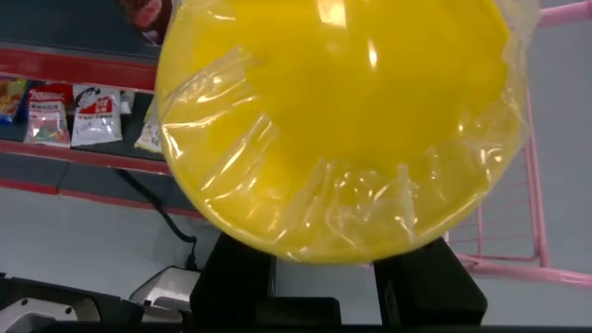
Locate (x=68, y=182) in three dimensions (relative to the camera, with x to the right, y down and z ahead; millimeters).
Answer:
(-891, 55, 1201)

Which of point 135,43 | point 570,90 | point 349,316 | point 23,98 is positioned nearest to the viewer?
point 135,43

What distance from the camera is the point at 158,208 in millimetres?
1154

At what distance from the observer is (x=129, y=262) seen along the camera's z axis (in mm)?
1206

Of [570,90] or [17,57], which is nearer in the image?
[17,57]

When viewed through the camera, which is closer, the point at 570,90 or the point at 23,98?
the point at 23,98

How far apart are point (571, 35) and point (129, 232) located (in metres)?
2.139

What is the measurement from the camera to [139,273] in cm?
119.4

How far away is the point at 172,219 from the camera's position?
3.957 feet

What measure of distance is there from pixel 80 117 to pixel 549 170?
1690 mm

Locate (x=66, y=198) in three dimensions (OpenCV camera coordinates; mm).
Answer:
(-956, 124, 1274)

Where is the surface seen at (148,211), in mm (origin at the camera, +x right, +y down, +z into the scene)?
(-589, 173, 1230)

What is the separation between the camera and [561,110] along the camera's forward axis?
1326 millimetres

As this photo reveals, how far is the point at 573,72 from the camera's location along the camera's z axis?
1368mm

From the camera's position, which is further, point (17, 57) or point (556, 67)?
point (556, 67)

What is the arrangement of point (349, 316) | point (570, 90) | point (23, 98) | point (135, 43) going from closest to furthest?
point (135, 43) → point (23, 98) → point (349, 316) → point (570, 90)

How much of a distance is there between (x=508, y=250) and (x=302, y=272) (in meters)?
0.803

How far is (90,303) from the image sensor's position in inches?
15.47

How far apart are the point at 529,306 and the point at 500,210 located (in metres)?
0.350

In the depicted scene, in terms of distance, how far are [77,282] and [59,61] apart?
115.0 cm

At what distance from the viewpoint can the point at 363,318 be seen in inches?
43.24

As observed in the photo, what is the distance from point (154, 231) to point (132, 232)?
0.295ft

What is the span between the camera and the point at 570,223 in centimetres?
120.5
